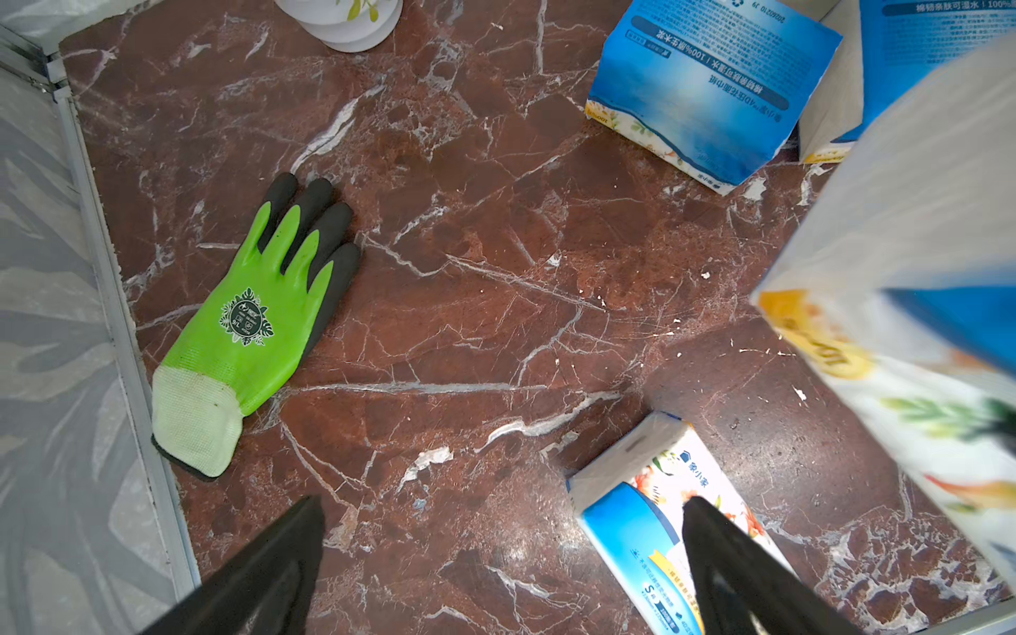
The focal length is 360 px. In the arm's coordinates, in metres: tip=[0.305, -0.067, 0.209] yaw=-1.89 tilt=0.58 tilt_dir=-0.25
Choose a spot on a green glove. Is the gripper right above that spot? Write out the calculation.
Green glove: pixel (259, 323)
Going straight down, the gripper lands at: (518, 408)
Offset right in the picture ~ -0.211 m
Offset up in the picture ~ 0.066 m
Picture right, in the arm's axes = (cos(yaw), sin(yaw)) = (cos(-1.89), sin(-1.89)) = (-0.314, -0.949)
Picture up, in the arm's axes = (-sin(yaw), cos(yaw)) = (0.949, -0.314)
Move = offset right * picture right + offset up * picture up = -0.211 * (-0.314, -0.949) + 0.066 * (0.949, -0.314) = (0.129, 0.180) m
Goal = tip + move = (0.305, -0.067) + (0.129, 0.180) = (0.434, 0.113) m
Distance to move = sqrt(0.129**2 + 0.180**2) = 0.221 m
Lined up (within 0.02 m)? 0.221 >= 0.02, so no
